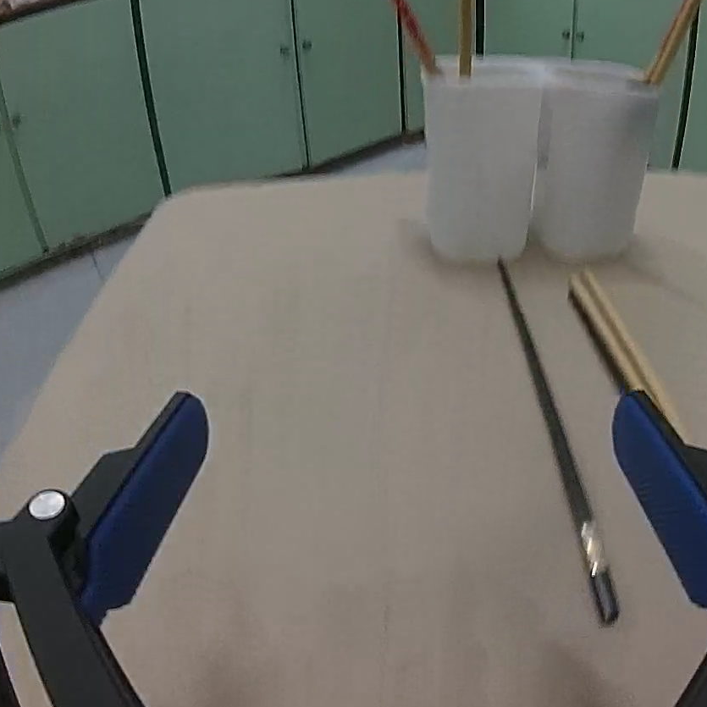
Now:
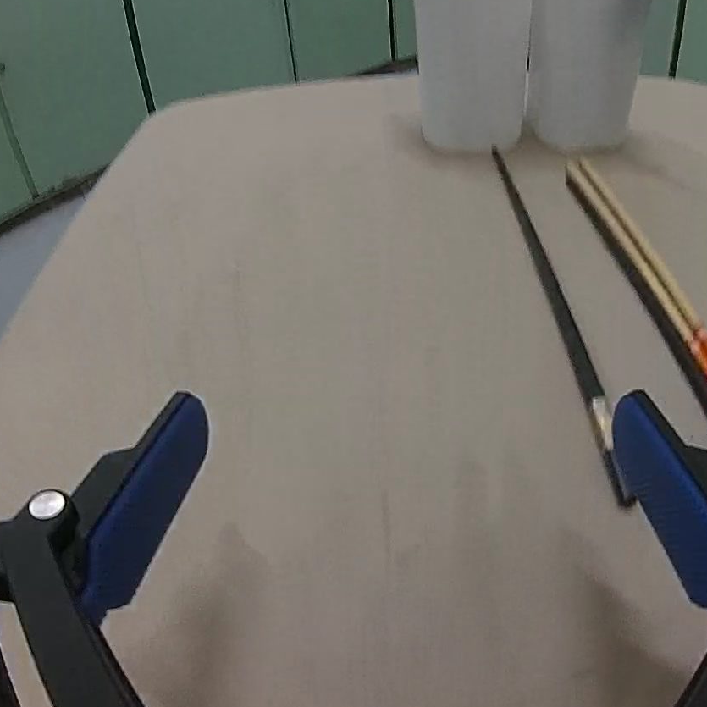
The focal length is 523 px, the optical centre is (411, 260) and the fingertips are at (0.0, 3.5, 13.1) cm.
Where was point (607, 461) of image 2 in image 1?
[592, 585]
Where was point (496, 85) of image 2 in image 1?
[503, 198]
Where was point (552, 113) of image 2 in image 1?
[557, 223]
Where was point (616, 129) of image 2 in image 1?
[620, 238]
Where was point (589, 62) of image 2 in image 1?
[595, 173]
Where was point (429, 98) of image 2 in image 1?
[437, 211]
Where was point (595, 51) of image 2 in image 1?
[601, 163]
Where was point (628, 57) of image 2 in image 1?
[634, 167]
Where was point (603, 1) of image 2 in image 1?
[609, 115]
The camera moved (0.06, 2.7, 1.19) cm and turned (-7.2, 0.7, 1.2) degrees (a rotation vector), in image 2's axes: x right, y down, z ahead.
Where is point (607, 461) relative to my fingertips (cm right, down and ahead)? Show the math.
Same point in image 1: (592, 585)
Lens distortion: too large to triangulate
Depth by eye ≈ 15.4 cm
Right of the camera ≈ 6.4 cm
Down from the camera ≈ 6.6 cm
From the fingertips = (right, down, depth) − fingertips = (6.4, 6.6, 15.4) − (0.0, 3.5, 13.1) = (6.4, 3.1, 2.3) cm
Between the fingers? no
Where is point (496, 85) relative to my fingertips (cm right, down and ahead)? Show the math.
Same point in image 1: (503, 198)
Lens distortion: too large to triangulate
Depth by eye ≈ 30.1 cm
Right of the camera ≈ 5.1 cm
Down from the camera ≈ -10.6 cm
From the fingertips = (right, down, depth) − fingertips = (5.1, -10.6, 30.1) − (0.0, 3.5, 13.1) = (5.1, -14.1, 17.0) cm
Between the fingers? no
